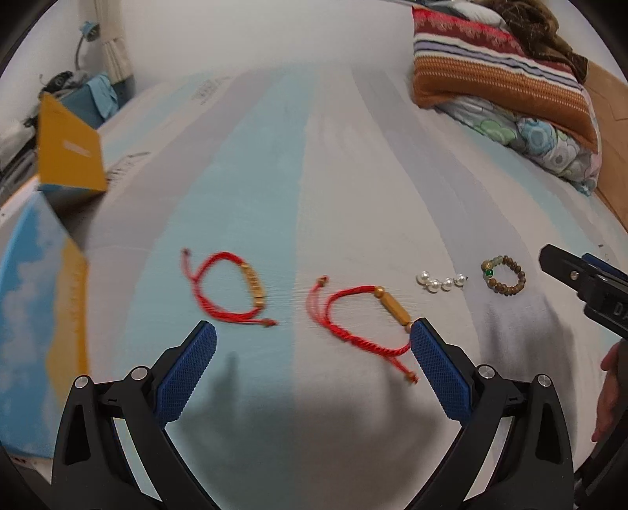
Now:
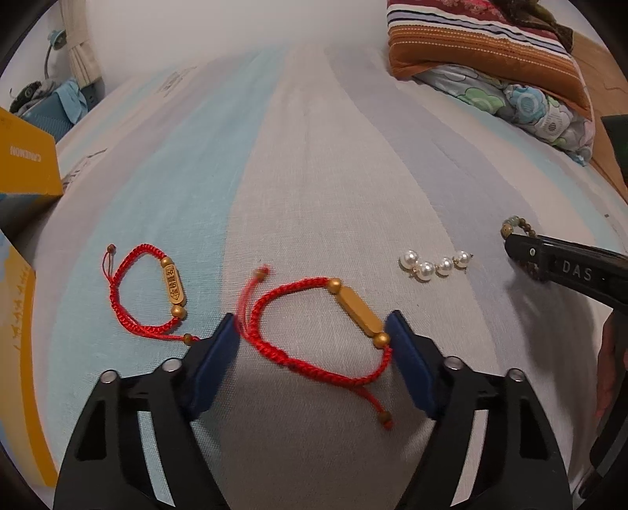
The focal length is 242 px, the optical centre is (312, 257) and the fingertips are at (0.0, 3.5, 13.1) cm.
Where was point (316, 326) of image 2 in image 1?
[366, 317]
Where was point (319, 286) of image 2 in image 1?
[368, 291]
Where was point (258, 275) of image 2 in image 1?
[320, 282]
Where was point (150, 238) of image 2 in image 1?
[226, 246]
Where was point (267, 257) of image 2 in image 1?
[325, 268]
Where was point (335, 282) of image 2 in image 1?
[380, 289]
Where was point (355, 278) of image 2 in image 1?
[389, 287]
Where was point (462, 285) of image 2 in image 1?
[459, 298]
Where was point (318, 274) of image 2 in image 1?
[367, 283]
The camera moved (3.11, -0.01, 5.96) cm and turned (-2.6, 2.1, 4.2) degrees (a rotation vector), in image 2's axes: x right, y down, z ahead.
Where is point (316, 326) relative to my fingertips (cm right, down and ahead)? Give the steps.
Match in image 1: (366, 317)
Lens distortion: too large to triangulate
Estimated depth ~ 11.4 cm
Right of the camera = (x - centre x) * depth / focal length = (316 - 312) * 11.4 / 242 = 0.2 cm
Down from the camera = (y - centre y) * depth / focal length = (326 - 257) * 11.4 / 242 = 3.3 cm
From the fingertips = (right, down, depth) - fingertips = (0.2, 3.3, 11.4) - (0.0, 3.5, 13.1) = (0.2, -0.2, -1.7) cm
Between the fingers? yes
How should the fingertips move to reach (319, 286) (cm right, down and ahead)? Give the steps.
Match in image 1: (368, 291)
Lens distortion: too large to triangulate
Estimated depth ~ 12.6 cm
Right of the camera = (x - centre x) * depth / focal length = (319 - 312) * 12.6 / 242 = 0.4 cm
Down from the camera = (y - centre y) * depth / focal length = (286 - 257) * 12.6 / 242 = 1.5 cm
From the fingertips = (right, down, depth) - fingertips = (0.4, 1.5, 12.6) - (0.0, 3.5, 13.1) = (0.4, -2.0, -0.5) cm
Between the fingers? no
